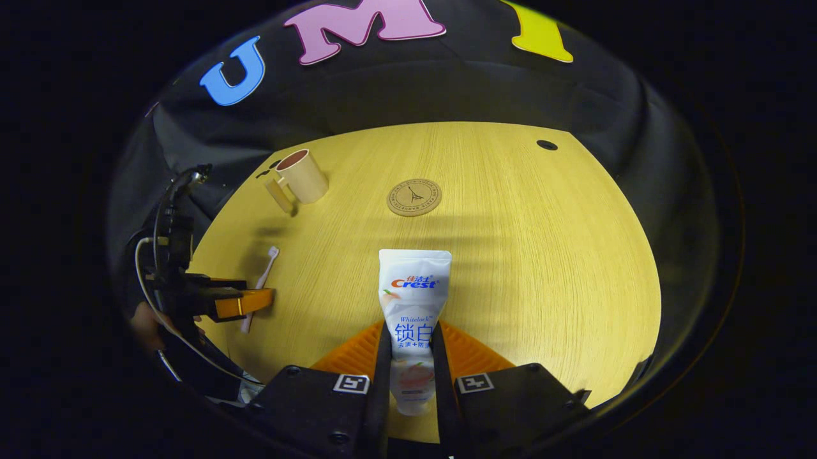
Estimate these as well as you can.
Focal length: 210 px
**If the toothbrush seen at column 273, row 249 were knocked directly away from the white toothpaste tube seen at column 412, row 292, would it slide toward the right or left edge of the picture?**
left

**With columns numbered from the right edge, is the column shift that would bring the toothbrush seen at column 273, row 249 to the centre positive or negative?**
negative

